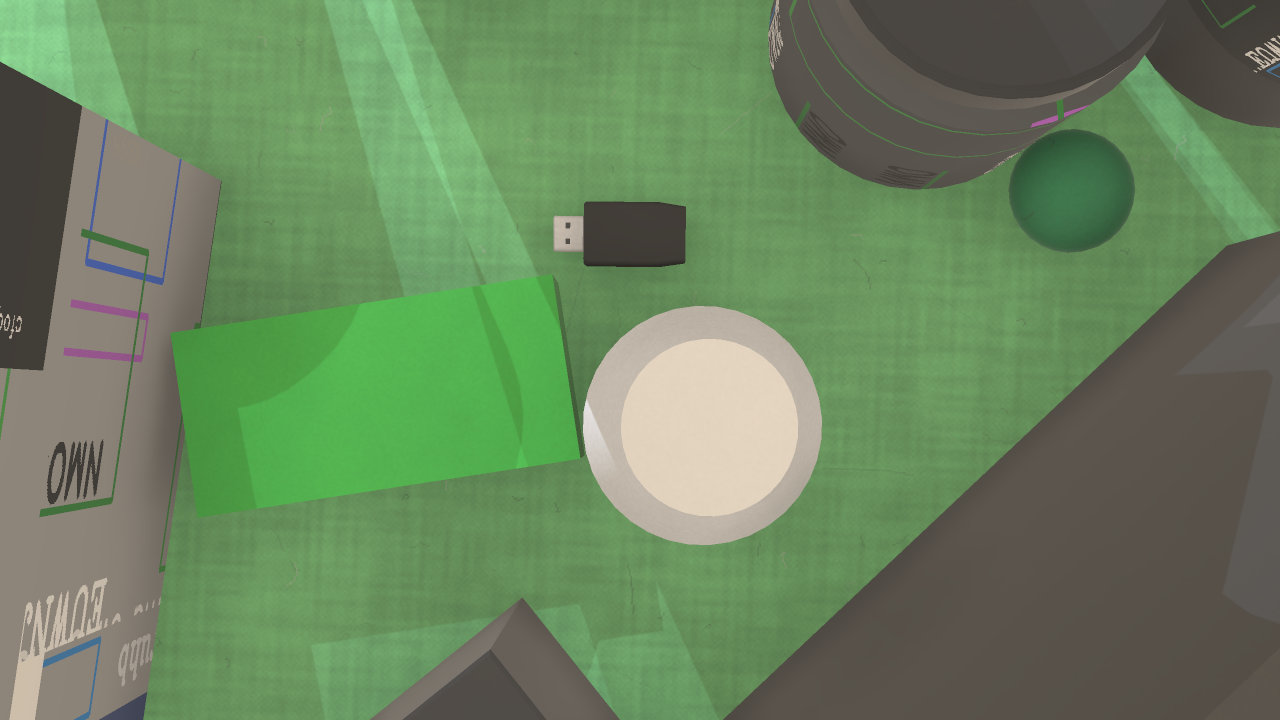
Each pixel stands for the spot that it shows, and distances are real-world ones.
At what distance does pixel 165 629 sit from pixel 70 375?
0.346ft

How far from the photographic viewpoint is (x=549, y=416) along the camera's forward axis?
38.2 centimetres

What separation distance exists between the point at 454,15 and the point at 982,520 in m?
0.168

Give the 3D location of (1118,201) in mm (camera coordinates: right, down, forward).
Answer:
(105, -35, 387)

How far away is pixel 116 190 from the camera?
1.096ft

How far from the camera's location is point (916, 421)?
411 mm

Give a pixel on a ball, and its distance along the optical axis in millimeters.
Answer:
[1071,190], 385 millimeters

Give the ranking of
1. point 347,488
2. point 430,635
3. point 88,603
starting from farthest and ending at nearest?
point 430,635 → point 347,488 → point 88,603

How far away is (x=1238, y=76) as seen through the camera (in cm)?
38.1

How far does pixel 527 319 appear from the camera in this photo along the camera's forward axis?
0.382 metres

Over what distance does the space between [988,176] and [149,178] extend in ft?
0.619

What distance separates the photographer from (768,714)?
0.373 meters

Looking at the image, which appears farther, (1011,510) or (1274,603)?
(1011,510)

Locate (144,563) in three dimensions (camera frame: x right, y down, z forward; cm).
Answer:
(-10.9, 4.5, 39.0)

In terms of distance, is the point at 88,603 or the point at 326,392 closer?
the point at 88,603

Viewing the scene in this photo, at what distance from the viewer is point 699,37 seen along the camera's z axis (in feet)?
1.355

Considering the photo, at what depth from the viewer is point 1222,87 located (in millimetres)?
392

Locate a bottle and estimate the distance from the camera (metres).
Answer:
[702, 425], 0.299 metres

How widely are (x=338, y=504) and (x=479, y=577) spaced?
37 millimetres
